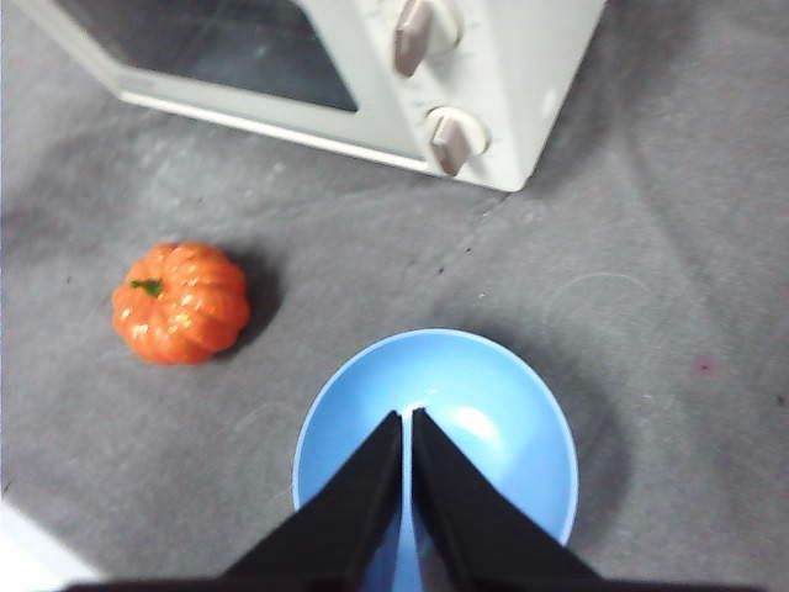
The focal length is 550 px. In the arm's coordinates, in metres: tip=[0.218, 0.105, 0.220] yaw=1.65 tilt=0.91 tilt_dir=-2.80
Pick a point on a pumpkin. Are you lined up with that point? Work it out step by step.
Pumpkin: at (181, 307)
Spot straight below the gripper: (523, 524)
Gap right in the image ~ -0.185 m
Gap up in the image ~ 0.120 m
Image right, in the arm's axes = (cos(yaw), sin(yaw)) = (cos(1.65), sin(1.65)) = (-0.079, 0.997)
Image up, in the arm's axes = (-sin(yaw), cos(yaw)) = (-0.997, -0.079)
Move = gap right * image right + gap up * image up = -0.185 * (-0.079, 0.997) + 0.120 * (-0.997, -0.079) = (-0.105, -0.194) m
Target = tip + move = (0.218, 0.105) + (-0.105, -0.194) = (0.113, -0.089) m
Length of the move = sqrt((-0.105)**2 + (-0.194)**2) = 0.221 m
Lined up (within 0.02 m)? 0.221 >= 0.02, so no
